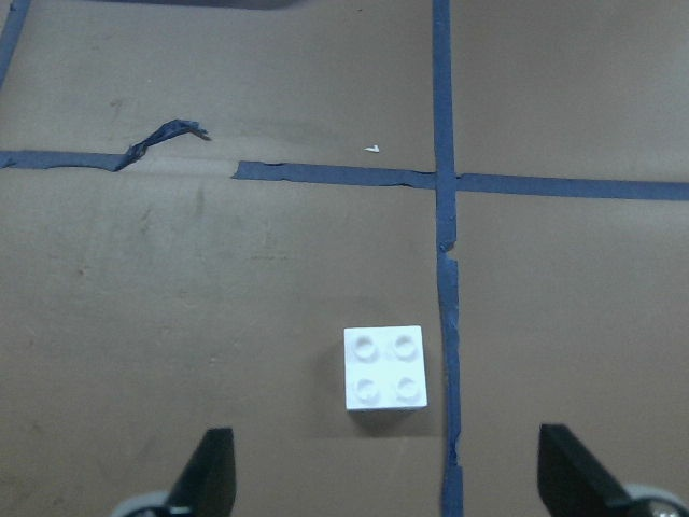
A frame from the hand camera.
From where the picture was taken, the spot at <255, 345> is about 8.7 inches away.
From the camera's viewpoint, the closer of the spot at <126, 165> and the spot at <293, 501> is the spot at <293, 501>.
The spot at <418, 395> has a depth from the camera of 7.6 inches.
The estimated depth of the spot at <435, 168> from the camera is 9.9 inches.
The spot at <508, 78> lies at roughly 10.7 inches from the camera.
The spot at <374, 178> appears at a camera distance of 9.8 inches.
